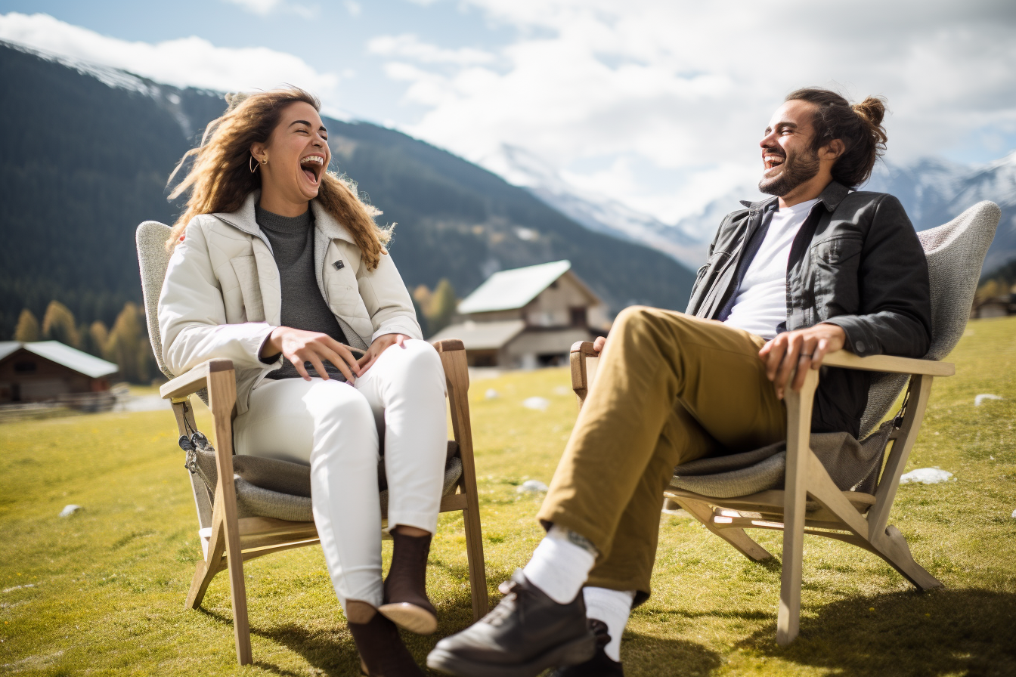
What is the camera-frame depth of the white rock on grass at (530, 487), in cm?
503.1
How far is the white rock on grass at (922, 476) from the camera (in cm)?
393.2
